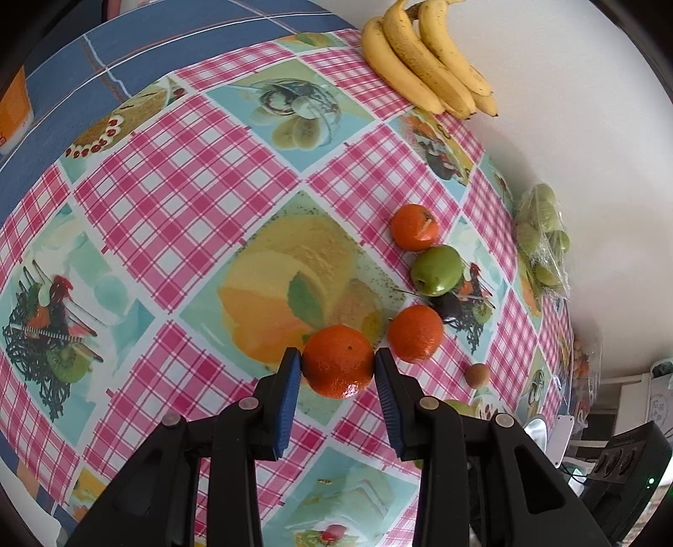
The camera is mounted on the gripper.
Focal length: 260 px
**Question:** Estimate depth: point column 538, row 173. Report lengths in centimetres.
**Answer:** roughly 30.6 centimetres

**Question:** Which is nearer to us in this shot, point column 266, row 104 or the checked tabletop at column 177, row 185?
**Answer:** the checked tabletop at column 177, row 185

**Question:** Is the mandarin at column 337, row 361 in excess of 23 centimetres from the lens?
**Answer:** no

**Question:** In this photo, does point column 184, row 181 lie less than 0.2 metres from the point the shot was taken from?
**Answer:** yes

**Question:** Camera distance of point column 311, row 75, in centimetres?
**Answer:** roughly 19.5 centimetres

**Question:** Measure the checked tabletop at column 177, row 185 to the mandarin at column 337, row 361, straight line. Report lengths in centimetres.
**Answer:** roughly 14.4 centimetres

